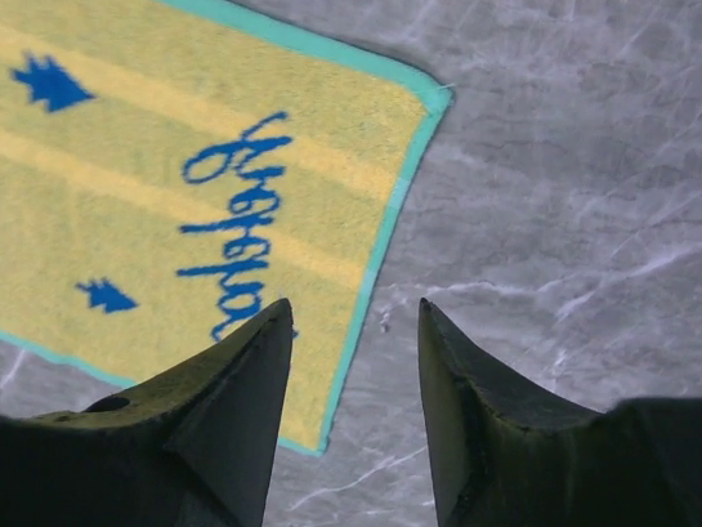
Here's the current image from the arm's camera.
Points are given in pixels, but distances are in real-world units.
The distance from the spot at [45, 501] to the spot at [501, 508] is 5 centimeters.
The range from the camera to the spot at [501, 508] is 6 centimeters.
In terms of distance to the camera, between the spot at [613, 394] and the spot at [374, 139] the larger belongs to the spot at [613, 394].
The camera is separated from the spot at [237, 138] by 23 centimeters.
The spot at [415, 440] has a depth from the camera of 31 centimeters.
Looking through the camera, the spot at [381, 30] is about 19 centimeters away.
The picture puts the spot at [45, 501] at a depth of 5 centimeters.
